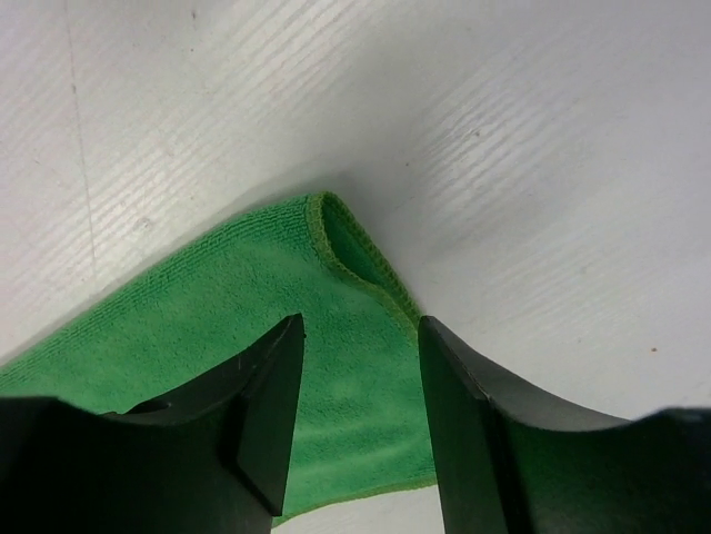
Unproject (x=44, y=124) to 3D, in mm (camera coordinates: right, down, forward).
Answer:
(-109, -51, 147)

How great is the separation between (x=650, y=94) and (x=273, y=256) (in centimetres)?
13.8

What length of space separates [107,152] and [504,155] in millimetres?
138

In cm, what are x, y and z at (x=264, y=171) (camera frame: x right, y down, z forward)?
(-3.5, -3.6, 15.4)

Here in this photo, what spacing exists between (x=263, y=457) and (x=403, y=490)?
0.155 metres

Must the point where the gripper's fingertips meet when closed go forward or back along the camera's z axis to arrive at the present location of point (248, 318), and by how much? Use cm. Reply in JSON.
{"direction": "forward", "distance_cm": 2.7}

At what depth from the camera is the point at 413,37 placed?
0.438 feet

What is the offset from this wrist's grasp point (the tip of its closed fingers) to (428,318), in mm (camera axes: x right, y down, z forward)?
(22, -3, -7)

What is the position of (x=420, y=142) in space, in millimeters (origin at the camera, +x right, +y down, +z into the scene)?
(19, -44, 148)

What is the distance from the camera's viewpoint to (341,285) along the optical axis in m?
0.169

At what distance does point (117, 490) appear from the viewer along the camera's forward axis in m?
0.045

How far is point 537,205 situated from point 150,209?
0.464 ft

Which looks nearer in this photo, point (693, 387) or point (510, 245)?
point (510, 245)

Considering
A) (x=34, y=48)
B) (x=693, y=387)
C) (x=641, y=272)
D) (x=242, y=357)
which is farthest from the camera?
(x=693, y=387)

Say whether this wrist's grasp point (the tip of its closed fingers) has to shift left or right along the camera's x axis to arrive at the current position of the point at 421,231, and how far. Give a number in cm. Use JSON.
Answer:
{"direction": "right", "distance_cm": 2.3}

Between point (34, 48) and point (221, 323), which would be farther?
point (221, 323)

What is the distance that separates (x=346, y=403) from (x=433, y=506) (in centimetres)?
9.2

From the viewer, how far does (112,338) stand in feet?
0.594

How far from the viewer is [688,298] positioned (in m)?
0.174

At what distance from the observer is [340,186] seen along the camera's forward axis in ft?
0.510

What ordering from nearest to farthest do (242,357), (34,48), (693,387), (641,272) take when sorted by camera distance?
(242,357)
(34,48)
(641,272)
(693,387)

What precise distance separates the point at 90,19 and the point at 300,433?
178mm

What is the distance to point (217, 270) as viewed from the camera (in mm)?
165

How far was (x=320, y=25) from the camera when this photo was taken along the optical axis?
132 millimetres

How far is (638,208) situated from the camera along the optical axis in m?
0.157

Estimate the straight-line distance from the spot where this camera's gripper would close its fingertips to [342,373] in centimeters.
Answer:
4.6

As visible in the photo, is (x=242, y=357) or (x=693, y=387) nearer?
(x=242, y=357)
